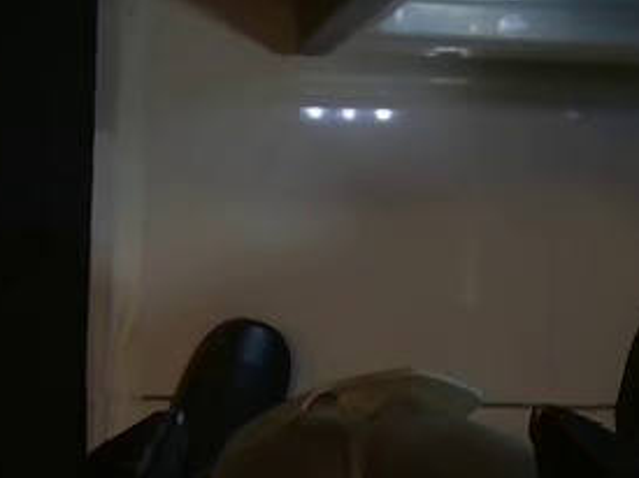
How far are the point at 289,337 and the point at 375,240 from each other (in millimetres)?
89

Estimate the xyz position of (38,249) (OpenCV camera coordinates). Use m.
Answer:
(-0.175, 0.007, 0.591)

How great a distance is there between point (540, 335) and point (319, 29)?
260mm

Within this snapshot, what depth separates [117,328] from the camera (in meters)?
0.62

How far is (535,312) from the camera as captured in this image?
0.67 m

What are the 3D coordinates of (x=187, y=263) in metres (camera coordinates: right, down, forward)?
(-0.087, 0.016, 0.622)

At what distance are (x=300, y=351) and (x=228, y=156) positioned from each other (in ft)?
0.45

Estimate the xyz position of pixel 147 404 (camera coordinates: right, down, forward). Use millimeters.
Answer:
(-114, 110, 619)

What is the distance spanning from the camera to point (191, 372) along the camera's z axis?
0.62 m

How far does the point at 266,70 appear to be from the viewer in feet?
2.06

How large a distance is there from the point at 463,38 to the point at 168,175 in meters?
0.21

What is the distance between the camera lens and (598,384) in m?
0.68

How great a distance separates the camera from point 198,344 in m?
0.62

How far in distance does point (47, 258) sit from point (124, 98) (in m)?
0.12

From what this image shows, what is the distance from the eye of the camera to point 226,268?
2.052 ft

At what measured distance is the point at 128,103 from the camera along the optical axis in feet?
2.04

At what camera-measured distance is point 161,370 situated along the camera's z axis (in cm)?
61.7

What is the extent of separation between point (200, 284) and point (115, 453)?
52.8 centimetres
